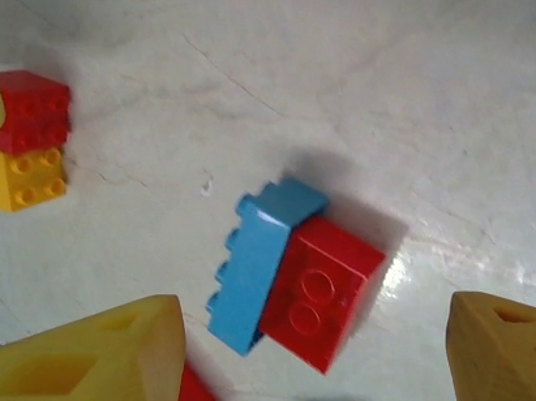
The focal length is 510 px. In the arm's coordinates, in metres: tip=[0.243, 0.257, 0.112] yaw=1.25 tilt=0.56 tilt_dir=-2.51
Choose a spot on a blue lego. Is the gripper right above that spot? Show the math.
Blue lego: pixel (249, 264)
Where the gripper would land: (441, 189)
Gap right in the picture ≈ -0.062 m
Gap up in the picture ≈ -0.028 m
Picture right, in the arm's axes = (cos(yaw), sin(yaw)) = (cos(1.25), sin(1.25)) = (0.315, 0.949)
Picture up, in the arm's axes = (-sin(yaw), cos(yaw)) = (-0.949, 0.315)
Move = gap right × picture right + gap up × picture up = -0.062 × (0.315, 0.949) + (-0.028) × (-0.949, 0.315) = (0.007, -0.068) m
New position = tip + move = (0.243, 0.257) + (0.007, -0.068) = (0.250, 0.189) m
Length of the move = √(0.007² + (-0.068)²) = 0.068 m
Lined up (within 0.02 m)? 0.068 ≥ 0.02, so no
